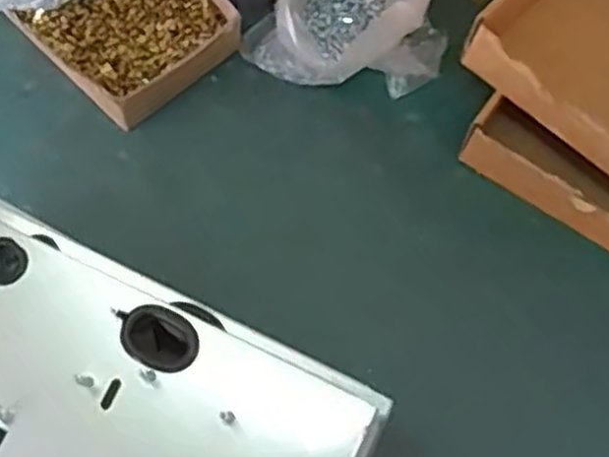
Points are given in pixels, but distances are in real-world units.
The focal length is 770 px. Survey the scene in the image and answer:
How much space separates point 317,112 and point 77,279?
0.310 meters

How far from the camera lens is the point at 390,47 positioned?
67.9 centimetres

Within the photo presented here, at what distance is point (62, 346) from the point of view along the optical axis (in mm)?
436

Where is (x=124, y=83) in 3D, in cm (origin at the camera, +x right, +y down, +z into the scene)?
(-15.5, -12.4, 64.3)

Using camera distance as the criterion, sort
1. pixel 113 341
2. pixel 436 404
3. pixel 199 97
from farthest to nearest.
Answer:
pixel 199 97, pixel 436 404, pixel 113 341

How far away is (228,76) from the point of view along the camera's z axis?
2.276 feet

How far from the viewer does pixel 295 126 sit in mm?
681

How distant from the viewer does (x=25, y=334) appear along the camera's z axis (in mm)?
441

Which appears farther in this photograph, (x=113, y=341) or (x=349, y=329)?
(x=349, y=329)

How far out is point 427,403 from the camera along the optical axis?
0.608 metres

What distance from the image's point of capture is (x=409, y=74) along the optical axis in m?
0.712

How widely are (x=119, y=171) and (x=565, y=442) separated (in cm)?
40.7

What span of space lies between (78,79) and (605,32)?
1.467 feet

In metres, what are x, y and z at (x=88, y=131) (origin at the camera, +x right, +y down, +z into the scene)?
(-0.191, -0.086, 0.660)

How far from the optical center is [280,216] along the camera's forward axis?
66.5cm

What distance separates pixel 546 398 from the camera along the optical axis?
595mm

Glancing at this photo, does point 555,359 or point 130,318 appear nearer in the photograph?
point 130,318

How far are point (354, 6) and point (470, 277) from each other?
0.278 metres

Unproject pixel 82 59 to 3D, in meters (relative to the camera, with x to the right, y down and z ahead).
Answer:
(-0.193, -0.146, 0.645)

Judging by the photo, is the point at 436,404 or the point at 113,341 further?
the point at 436,404

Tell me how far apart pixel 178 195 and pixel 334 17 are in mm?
228

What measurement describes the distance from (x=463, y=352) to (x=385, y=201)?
14.0 centimetres

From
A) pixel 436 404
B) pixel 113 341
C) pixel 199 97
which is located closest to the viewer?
pixel 113 341
